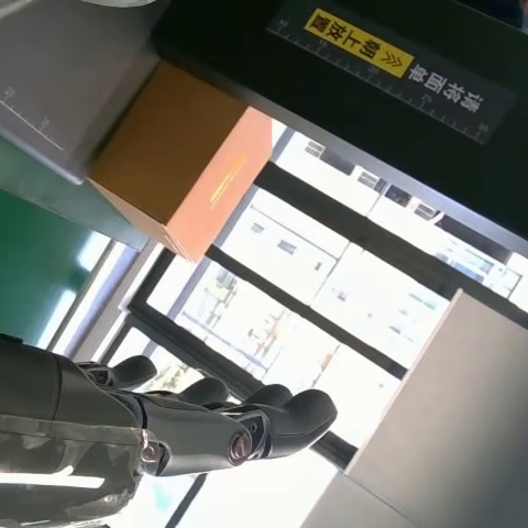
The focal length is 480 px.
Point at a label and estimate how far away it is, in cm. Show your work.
Position in the image: (458, 98)
Edges: (378, 88), (404, 39)
Apparent size = sqrt((404 - 378)^2 + (88 - 39)^2) = 55 px
Actual size: about 4.7 cm
Distance = focal length * actual size / apparent size = 480 * 4.7 / 55 = 41.0 cm
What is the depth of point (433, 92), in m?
0.383
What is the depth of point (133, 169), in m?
0.510
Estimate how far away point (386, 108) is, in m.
0.389
